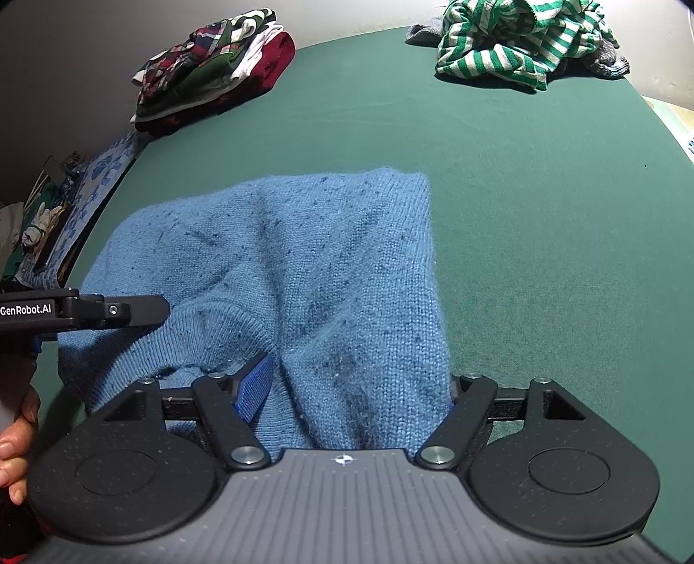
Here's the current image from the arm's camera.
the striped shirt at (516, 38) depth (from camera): 247 millimetres.
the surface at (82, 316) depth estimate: 119 millimetres.
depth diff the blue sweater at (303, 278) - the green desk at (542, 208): -53 millimetres.
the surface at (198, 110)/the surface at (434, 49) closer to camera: The surface at (434, 49).
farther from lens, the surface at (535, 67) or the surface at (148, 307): The surface at (535, 67).
